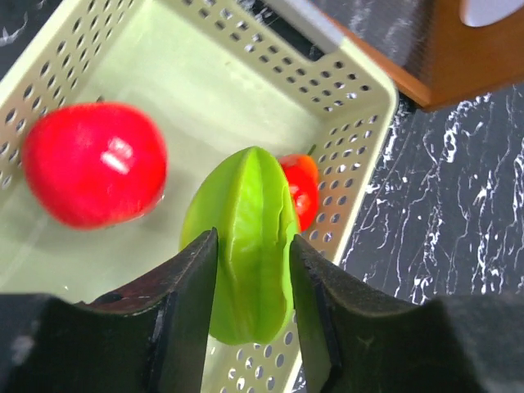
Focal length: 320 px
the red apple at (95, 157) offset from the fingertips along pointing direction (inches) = 1.6
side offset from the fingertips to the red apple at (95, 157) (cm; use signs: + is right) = -8.1
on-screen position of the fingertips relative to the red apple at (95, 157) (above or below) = below
